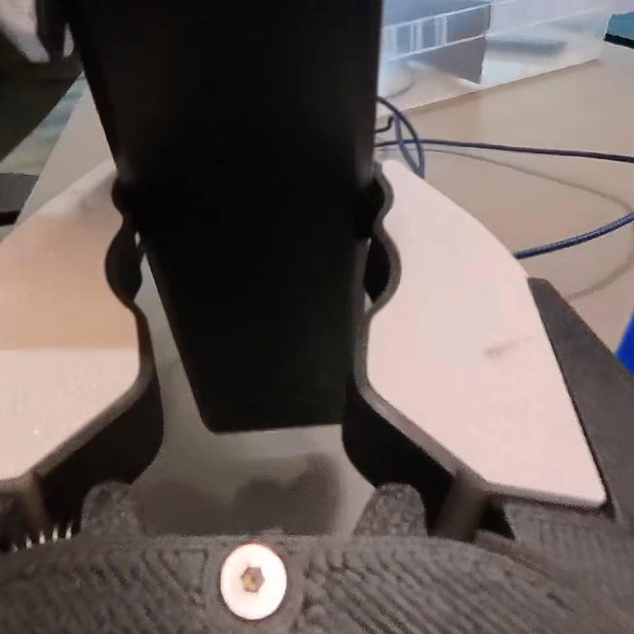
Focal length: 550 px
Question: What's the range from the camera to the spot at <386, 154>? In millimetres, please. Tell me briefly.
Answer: In camera coordinates, the spot at <386, 154> has a depth of 407 mm.

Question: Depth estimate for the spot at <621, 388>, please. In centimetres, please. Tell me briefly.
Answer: The spot at <621, 388> is at a depth of 8.2 cm.

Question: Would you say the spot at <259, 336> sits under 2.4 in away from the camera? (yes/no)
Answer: no

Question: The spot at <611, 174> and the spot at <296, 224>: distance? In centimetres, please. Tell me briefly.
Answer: The Euclidean distance from the spot at <611, 174> to the spot at <296, 224> measures 30.9 cm.

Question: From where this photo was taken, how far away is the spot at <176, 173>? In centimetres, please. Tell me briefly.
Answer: The spot at <176, 173> lies at roughly 9.9 cm from the camera.

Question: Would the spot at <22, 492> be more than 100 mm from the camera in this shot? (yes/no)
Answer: no

